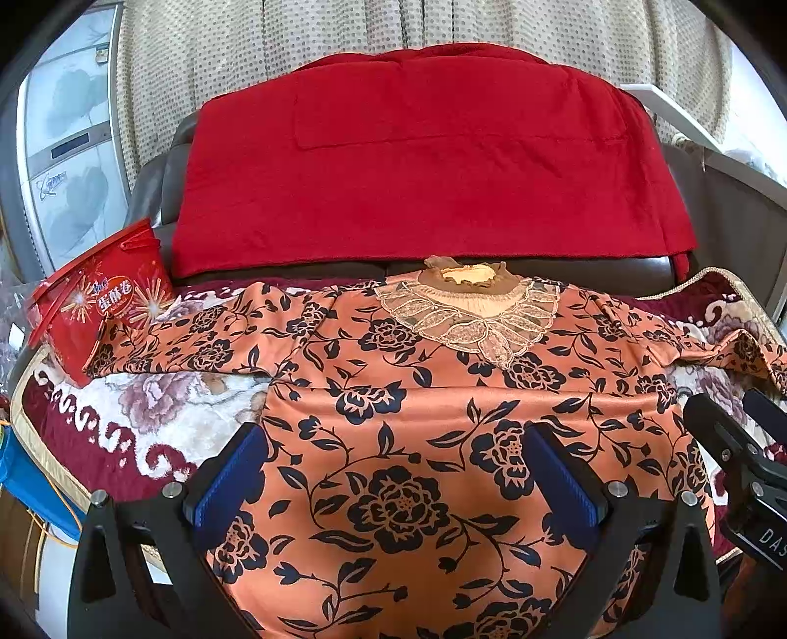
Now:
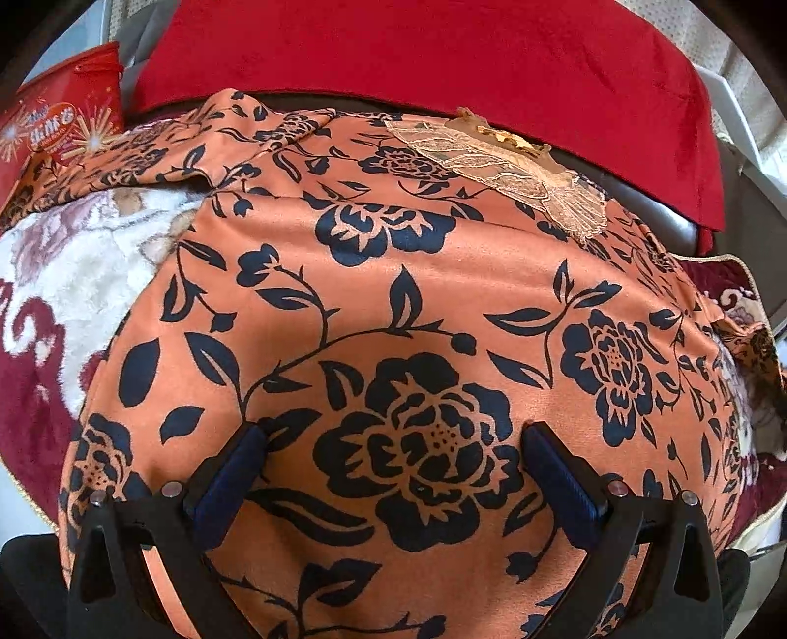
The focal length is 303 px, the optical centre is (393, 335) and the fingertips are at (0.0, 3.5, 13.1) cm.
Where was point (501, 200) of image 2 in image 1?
[447, 354]
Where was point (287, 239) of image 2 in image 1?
[322, 412]
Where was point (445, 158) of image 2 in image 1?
[415, 321]
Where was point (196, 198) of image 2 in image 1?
[261, 381]
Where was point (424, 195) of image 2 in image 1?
[398, 364]
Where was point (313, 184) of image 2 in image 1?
[331, 369]
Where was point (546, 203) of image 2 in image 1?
[482, 343]
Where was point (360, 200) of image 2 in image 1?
[360, 377]
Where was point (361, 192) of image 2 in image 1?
[361, 368]
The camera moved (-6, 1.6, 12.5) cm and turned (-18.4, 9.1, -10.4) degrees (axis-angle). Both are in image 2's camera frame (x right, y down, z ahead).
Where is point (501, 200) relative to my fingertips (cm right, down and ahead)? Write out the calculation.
In image 1: (447, 354)
Lens distortion: too large to triangulate
Estimated depth ~ 17.8 cm
Right of the camera ~ 7.2 cm
Down from the camera ~ -8.9 cm
Offset = (right, down, depth) - fingertips = (7.2, -8.9, 17.8) - (0.0, 3.5, 13.1) = (7.2, -12.4, 4.7) cm
If I closed now, would that point be between the fingertips? no
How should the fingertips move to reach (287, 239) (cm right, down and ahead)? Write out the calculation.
In image 1: (322, 412)
Lens distortion: too large to triangulate
Estimated depth ~ 13.7 cm
Right of the camera ~ -5.2 cm
Down from the camera ~ -4.7 cm
Offset = (right, down, depth) - fingertips = (-5.2, -4.7, 13.7) - (0.0, 3.5, 13.1) = (-5.2, -8.2, 0.6) cm
If I closed now, would that point be between the fingertips? no
